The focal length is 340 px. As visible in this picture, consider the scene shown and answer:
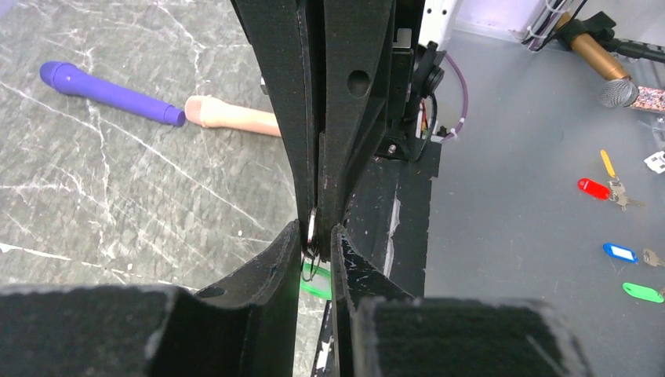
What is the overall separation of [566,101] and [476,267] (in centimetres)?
38.9

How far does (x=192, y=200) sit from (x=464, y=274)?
38.7cm

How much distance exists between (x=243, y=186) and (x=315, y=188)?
0.373m

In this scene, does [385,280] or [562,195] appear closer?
[385,280]

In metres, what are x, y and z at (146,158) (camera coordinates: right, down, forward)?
(-0.278, -0.048, 0.504)

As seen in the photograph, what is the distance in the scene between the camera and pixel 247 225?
1.524 ft

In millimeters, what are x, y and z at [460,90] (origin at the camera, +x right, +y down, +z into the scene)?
(233, -180, 608)

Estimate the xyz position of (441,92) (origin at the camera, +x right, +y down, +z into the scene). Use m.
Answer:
(0.195, -0.175, 0.602)

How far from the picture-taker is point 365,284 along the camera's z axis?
82mm

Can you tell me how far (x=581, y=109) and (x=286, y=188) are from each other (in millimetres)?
550

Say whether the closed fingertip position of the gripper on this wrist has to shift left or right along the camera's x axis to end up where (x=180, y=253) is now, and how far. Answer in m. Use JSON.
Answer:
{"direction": "left", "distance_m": 0.191}

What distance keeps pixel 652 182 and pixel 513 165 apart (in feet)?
0.762

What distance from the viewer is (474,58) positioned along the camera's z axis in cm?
65.2

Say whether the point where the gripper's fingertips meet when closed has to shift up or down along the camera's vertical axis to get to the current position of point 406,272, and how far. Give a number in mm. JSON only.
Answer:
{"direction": "down", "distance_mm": 90}

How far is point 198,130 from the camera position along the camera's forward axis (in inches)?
20.98

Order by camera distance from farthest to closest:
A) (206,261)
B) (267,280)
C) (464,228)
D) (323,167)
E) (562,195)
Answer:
1. (562,195)
2. (464,228)
3. (206,261)
4. (323,167)
5. (267,280)

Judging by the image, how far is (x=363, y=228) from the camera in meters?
0.471

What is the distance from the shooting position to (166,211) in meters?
0.466

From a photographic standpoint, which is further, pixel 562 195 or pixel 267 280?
pixel 562 195

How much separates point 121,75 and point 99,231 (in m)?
0.288

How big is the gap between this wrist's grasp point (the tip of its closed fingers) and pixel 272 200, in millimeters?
344

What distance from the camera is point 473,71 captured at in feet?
2.081

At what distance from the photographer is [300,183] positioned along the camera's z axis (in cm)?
14.0

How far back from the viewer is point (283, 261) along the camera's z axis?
98 mm

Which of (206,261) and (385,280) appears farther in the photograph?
(206,261)

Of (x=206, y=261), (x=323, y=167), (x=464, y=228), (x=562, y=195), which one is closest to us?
(x=323, y=167)

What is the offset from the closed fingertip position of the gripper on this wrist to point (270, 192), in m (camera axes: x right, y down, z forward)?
(-0.082, -0.015, 0.342)
